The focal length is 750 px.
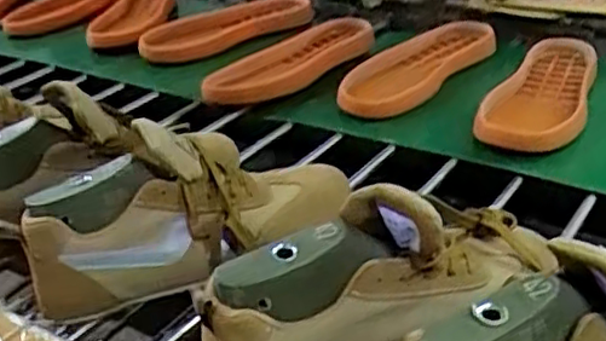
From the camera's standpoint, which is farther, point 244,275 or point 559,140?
point 559,140

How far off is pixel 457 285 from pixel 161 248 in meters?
0.235

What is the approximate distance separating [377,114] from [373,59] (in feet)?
0.322

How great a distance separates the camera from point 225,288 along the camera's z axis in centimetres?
46.8

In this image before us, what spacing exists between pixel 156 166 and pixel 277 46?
50.6 centimetres

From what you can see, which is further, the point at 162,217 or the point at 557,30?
the point at 557,30

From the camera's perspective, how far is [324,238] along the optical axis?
19.40 inches

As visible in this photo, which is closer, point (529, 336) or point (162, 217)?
point (529, 336)

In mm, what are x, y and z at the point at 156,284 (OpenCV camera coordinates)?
(-119, 93, 608)

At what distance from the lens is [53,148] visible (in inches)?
26.21

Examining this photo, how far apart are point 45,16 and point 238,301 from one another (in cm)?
88.1

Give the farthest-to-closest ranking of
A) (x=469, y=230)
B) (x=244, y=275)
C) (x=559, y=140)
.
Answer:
(x=559, y=140)
(x=469, y=230)
(x=244, y=275)

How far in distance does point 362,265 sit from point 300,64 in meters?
0.607

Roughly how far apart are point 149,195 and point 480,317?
0.292 metres

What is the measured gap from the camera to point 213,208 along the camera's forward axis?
0.621 meters

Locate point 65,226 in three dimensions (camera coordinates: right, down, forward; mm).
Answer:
(-184, 44, 578)

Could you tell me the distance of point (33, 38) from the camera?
4.084 ft

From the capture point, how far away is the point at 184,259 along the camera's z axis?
1.995 ft

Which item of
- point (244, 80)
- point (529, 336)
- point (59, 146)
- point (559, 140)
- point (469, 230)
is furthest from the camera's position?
point (244, 80)

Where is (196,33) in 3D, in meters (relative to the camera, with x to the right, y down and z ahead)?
(-0.169, -0.217, 1.185)

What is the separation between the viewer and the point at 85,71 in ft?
3.560

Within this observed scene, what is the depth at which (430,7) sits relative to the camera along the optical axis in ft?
3.915

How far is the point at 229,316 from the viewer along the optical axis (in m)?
0.473
